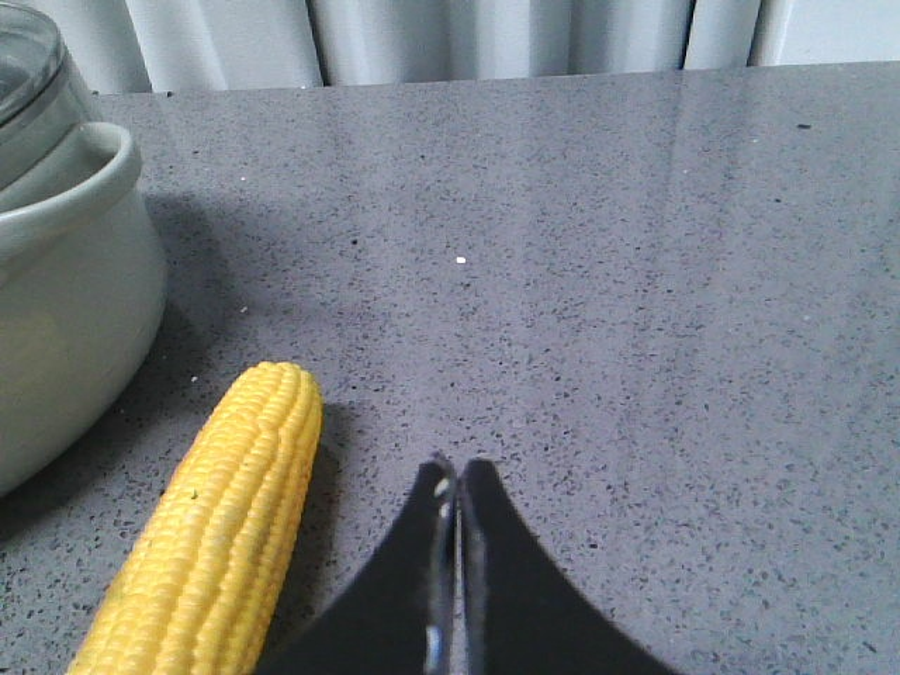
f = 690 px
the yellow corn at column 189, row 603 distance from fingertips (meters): 0.117
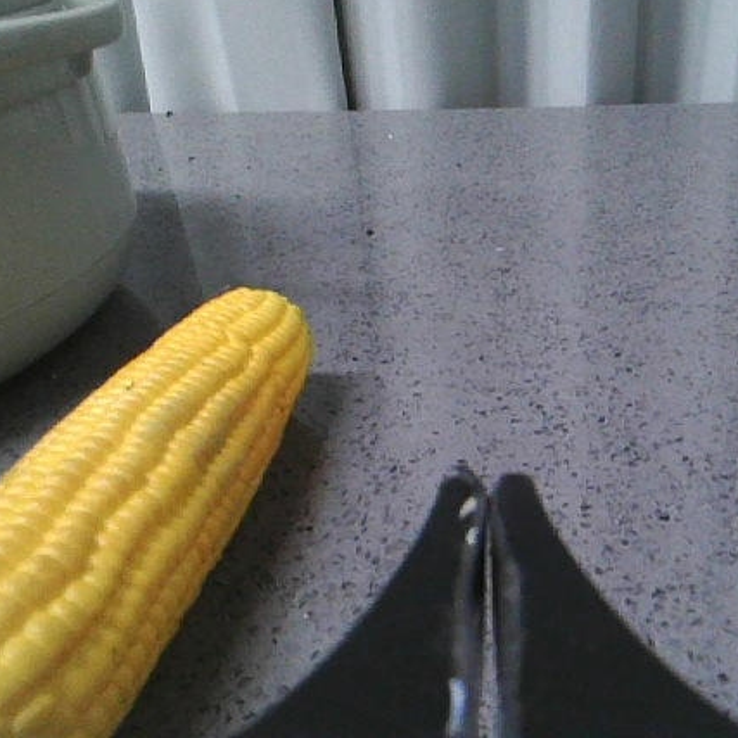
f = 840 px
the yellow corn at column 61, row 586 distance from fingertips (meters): 0.086
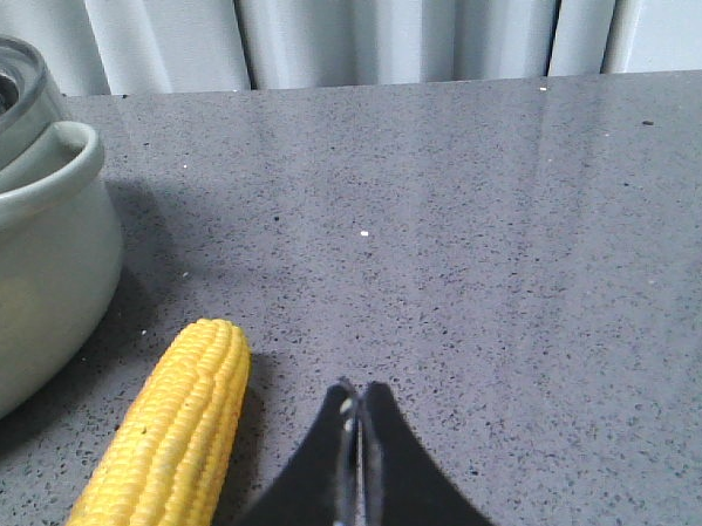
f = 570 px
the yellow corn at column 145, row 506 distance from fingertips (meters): 0.121
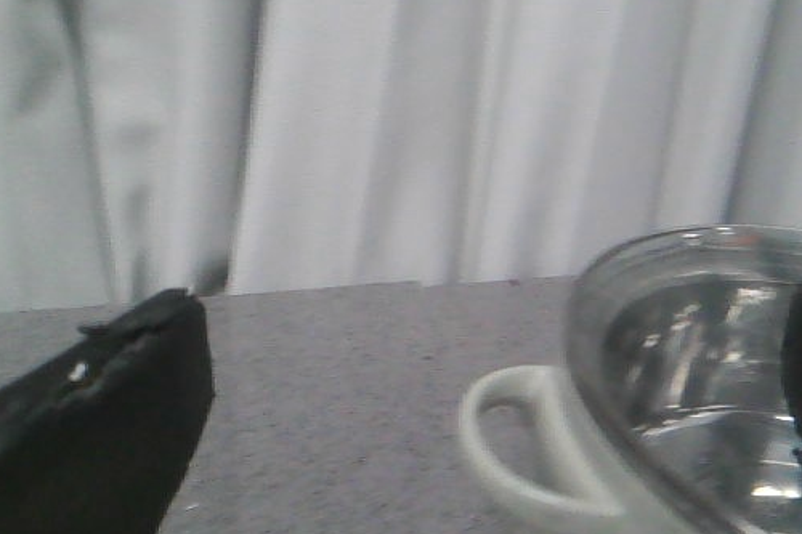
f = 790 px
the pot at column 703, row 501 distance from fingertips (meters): 0.125
